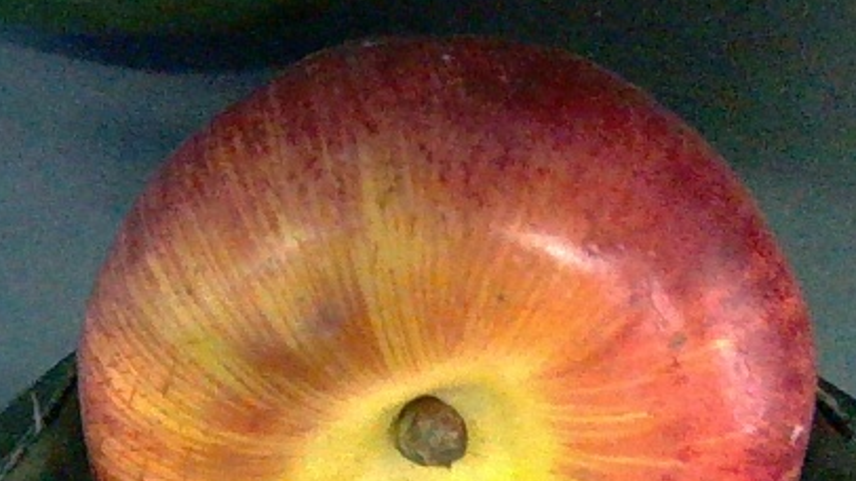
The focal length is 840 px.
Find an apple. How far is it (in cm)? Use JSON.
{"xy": [437, 380], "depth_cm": 7.4}
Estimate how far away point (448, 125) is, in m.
0.072
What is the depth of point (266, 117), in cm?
7.7
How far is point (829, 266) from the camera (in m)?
0.140
